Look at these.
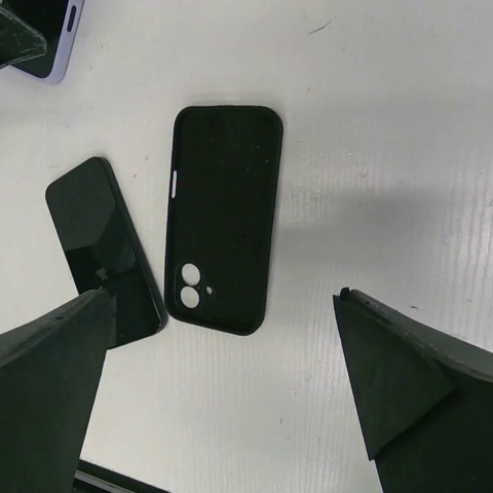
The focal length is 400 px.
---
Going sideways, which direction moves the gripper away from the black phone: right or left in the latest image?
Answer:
Right.
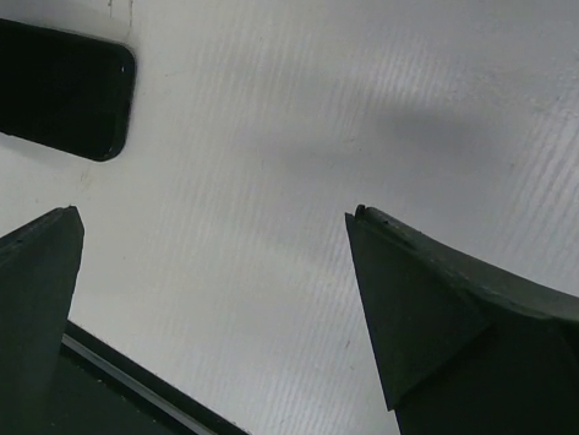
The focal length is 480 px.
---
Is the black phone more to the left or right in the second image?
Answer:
Left.
